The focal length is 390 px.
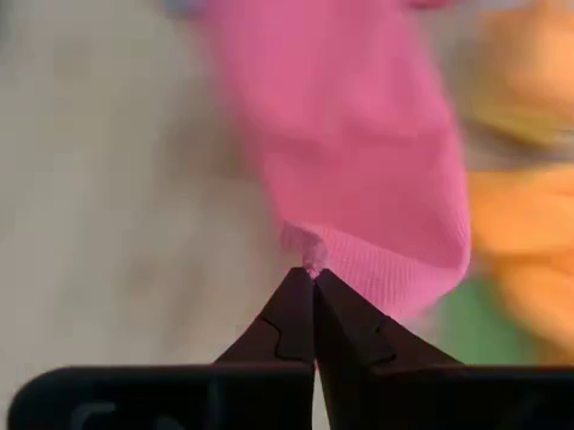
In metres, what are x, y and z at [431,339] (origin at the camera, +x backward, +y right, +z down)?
(-0.314, 0.116, 0.101)

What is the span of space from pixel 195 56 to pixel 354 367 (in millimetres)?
305

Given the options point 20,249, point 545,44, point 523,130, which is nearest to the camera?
point 20,249

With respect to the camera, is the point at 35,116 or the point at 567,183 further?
the point at 567,183

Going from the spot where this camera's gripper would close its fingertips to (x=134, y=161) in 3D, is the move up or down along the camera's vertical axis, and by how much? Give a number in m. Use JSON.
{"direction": "up", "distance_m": 0.059}

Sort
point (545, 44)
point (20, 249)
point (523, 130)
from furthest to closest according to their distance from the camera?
1. point (523, 130)
2. point (545, 44)
3. point (20, 249)

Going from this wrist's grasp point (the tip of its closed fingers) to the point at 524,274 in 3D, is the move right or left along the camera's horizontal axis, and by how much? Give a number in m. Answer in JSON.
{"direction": "right", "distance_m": 0.177}

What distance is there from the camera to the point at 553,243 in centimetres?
29.7

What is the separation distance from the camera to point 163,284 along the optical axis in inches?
10.96

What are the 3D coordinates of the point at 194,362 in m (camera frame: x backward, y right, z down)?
(-0.274, -0.066, 0.104)

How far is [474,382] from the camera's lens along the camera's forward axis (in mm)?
36

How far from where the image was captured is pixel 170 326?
0.27 metres

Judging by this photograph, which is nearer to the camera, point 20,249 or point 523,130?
point 20,249

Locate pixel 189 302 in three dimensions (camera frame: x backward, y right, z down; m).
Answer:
(-0.280, -0.071, 0.063)

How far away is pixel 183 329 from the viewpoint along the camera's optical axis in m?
0.28

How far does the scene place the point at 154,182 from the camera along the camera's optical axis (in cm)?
29.0

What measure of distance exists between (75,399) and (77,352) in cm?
26.5

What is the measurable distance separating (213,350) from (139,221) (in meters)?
0.11

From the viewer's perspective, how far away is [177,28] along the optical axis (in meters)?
0.32

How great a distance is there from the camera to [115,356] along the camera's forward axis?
263 mm

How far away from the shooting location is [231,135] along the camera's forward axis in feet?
1.02

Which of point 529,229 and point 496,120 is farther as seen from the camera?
point 496,120

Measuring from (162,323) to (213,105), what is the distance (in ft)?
0.56

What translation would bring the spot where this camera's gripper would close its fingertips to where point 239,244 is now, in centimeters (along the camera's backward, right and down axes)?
(-18.7, -4.5, 0.3)

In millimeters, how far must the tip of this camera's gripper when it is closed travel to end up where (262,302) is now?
191

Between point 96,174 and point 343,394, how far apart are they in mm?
264

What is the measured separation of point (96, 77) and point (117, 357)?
20.8 centimetres
